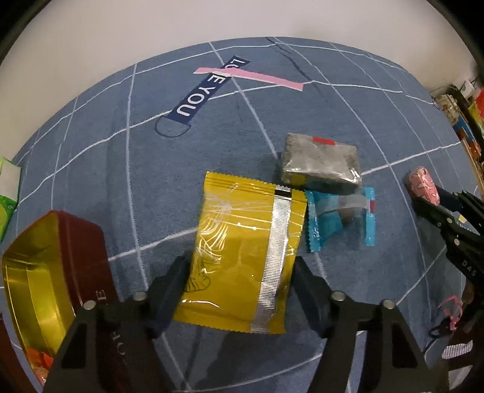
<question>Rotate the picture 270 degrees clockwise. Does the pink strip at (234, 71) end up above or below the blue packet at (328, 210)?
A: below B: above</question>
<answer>A</answer>
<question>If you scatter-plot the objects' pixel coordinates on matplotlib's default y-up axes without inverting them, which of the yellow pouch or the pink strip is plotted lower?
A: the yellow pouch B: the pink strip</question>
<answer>B</answer>
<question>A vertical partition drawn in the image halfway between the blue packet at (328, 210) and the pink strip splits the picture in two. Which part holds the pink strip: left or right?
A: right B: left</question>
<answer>B</answer>
